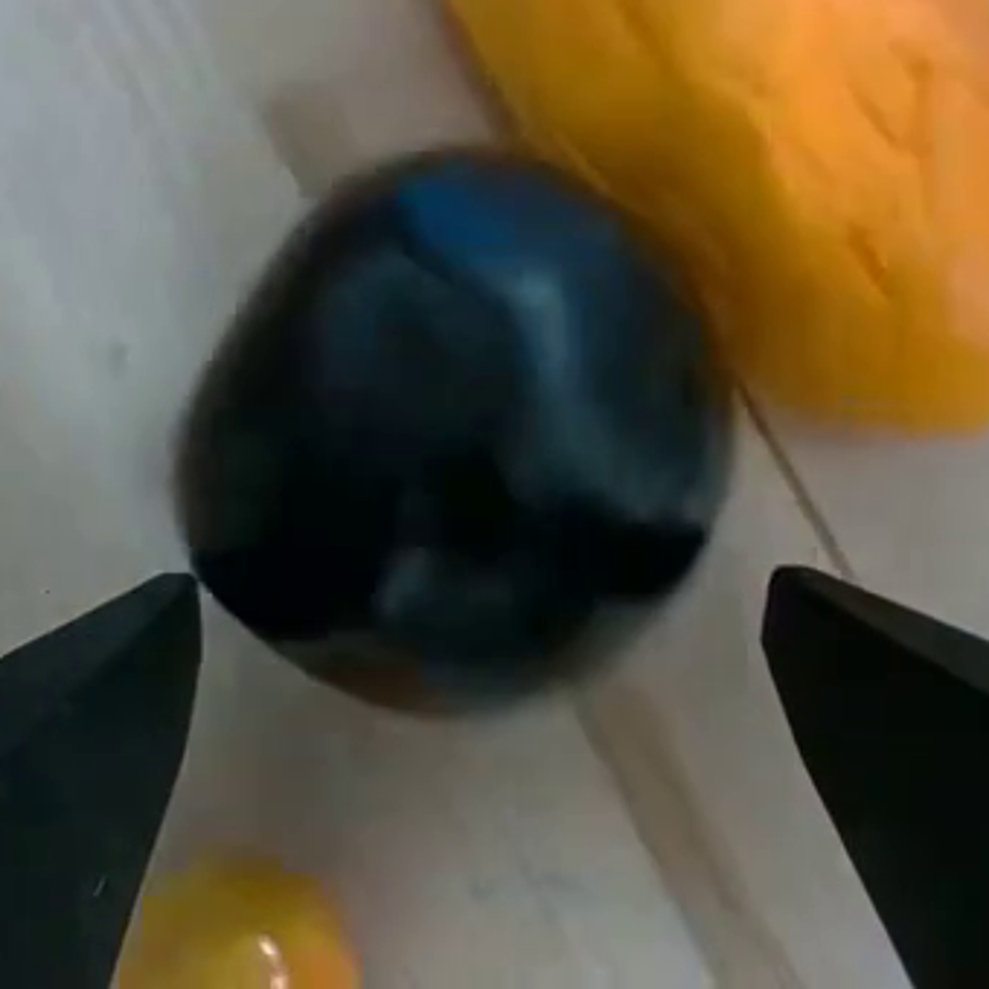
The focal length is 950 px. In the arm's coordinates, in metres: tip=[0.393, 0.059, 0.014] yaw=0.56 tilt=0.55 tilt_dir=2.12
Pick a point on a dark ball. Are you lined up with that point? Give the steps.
Dark ball: pixel (452, 466)
Going straight down, the gripper lands at: (511, 624)
Error right in the picture ~ -0.008 m
Error up in the picture ~ 0.015 m
Picture right, in the arm's axes = (cos(yaw), sin(yaw)) = (cos(0.56), sin(0.56)) = (0.847, 0.531)
Picture up, in the arm's axes = (-sin(yaw), cos(yaw)) = (-0.531, 0.847)
Move = error right * picture right + error up * picture up = -0.008 * (0.847, 0.531) + 0.015 * (-0.531, 0.847) = (-0.015, 0.008) m
New position = tip + move = (0.393, 0.059) + (-0.015, 0.008) = (0.378, 0.067) m
Length of the move = sqrt((-0.015)**2 + 0.008**2) = 0.017 m
Lined up (within 0.02 m)? 0.017 < 0.02, so yes
